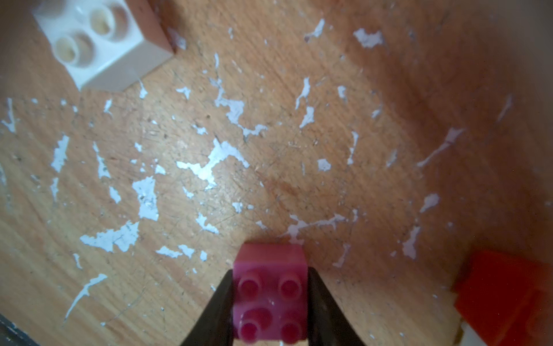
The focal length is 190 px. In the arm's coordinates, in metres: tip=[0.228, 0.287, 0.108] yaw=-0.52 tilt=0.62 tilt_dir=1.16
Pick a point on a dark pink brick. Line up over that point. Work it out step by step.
Dark pink brick: pixel (270, 293)
Spot straight below the gripper: (272, 278)
Gap right in the image ≈ 0.000 m
Gap up in the image ≈ -0.002 m
Image right, in the arm's axes = (cos(yaw), sin(yaw)) = (cos(-0.52), sin(-0.52)) = (0.868, -0.497)
Image up, in the arm's axes = (-sin(yaw), cos(yaw)) = (0.497, 0.868)
Move = gap right × image right + gap up × image up = 0.000 × (0.868, -0.497) + (-0.002) × (0.497, 0.868) = (-0.001, -0.002) m
New position = tip + move = (0.228, 0.287) + (-0.001, -0.002) = (0.227, 0.285) m
Distance to move = √((-0.001)² + (-0.002)²) = 0.002 m
Already lined up (within 0.02 m)? 0.002 < 0.02, so yes
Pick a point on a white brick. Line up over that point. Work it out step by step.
White brick: pixel (101, 45)
Spot straight below the gripper: (272, 278)
Gap right in the image ≈ -0.064 m
Gap up in the image ≈ 0.089 m
Image right, in the arm's axes = (cos(yaw), sin(yaw)) = (cos(-0.52), sin(-0.52)) = (0.868, -0.497)
Image up, in the arm's axes = (-sin(yaw), cos(yaw)) = (0.497, 0.868)
Move = gap right × image right + gap up × image up = -0.064 × (0.868, -0.497) + 0.089 × (0.497, 0.868) = (-0.011, 0.109) m
New position = tip + move = (0.228, 0.287) + (-0.011, 0.109) = (0.217, 0.396) m
Distance to move = √((-0.011)² + 0.109²) = 0.110 m
Already lined up (within 0.02 m)? 0.110 ≥ 0.02, so no
